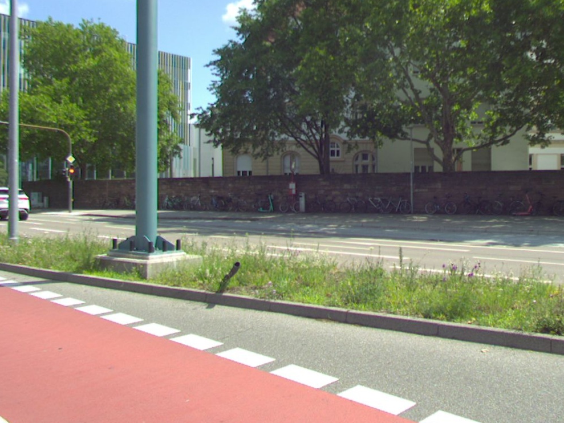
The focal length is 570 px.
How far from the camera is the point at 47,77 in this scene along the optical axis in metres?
52.5

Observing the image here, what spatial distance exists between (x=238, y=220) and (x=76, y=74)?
81.9ft

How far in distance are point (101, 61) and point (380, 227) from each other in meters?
37.4

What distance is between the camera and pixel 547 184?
26.5 metres

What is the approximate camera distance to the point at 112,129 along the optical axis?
47018 millimetres

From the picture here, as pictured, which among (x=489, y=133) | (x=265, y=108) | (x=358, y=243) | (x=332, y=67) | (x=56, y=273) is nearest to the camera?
(x=56, y=273)

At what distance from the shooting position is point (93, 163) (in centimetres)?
4919

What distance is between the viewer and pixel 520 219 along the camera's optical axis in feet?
83.7

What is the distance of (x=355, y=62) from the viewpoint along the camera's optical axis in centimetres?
2497

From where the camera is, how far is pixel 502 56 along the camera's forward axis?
949 inches

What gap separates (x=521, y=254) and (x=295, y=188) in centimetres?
2134

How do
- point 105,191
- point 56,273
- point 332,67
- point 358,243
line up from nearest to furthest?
point 56,273 → point 358,243 → point 332,67 → point 105,191

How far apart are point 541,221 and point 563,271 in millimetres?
15606

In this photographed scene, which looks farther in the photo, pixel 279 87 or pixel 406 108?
pixel 406 108

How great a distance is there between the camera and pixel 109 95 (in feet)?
163

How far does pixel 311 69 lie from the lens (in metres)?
25.6

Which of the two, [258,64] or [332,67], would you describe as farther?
[258,64]

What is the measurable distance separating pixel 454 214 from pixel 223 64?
48.4ft

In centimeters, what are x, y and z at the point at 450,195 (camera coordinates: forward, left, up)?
(2900, -882, 82)

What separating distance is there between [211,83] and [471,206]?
57.1ft

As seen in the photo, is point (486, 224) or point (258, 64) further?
point (258, 64)

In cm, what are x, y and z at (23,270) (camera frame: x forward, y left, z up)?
(981, 419, -91)

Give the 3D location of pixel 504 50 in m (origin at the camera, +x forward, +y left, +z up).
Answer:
(23.12, -9.51, 6.66)
